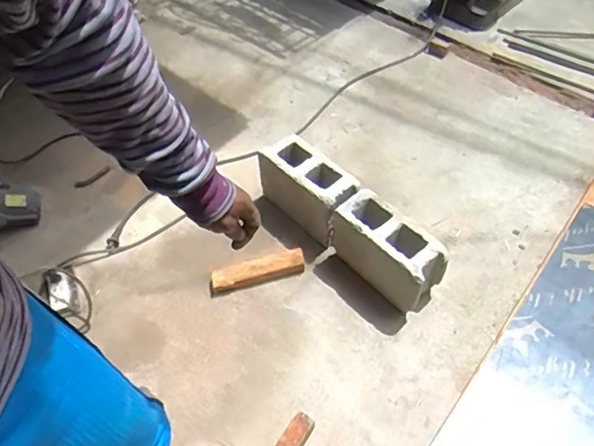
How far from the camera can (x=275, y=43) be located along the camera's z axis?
2.081m

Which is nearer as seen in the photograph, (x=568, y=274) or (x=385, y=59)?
(x=568, y=274)

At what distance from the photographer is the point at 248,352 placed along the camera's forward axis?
1279mm

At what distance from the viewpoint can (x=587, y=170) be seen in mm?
1612

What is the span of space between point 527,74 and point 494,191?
0.618 meters

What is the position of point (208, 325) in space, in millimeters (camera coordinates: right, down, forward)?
(-218, 251, 1320)

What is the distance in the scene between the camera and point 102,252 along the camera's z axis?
4.779 ft

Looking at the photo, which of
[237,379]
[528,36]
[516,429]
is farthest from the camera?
[528,36]

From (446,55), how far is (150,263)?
1295mm

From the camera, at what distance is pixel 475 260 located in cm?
142.3

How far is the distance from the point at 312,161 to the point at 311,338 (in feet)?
1.526

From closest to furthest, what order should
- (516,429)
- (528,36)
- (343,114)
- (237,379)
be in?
(516,429) < (237,379) < (343,114) < (528,36)

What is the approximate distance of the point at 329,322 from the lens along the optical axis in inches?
52.23

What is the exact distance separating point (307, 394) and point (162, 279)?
0.487 meters

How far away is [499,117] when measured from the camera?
1779mm

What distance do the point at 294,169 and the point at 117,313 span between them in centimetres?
58.2

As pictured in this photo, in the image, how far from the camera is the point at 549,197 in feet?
5.046

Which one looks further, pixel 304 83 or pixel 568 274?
pixel 304 83

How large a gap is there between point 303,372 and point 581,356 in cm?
64.1

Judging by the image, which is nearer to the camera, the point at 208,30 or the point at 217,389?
the point at 217,389

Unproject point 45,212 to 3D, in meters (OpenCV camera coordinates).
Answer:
(-0.729, -0.031, 1.535)

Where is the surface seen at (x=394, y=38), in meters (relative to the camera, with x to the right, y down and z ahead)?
(0.419, -0.791, 2.186)

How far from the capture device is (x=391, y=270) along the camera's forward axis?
1.262 meters
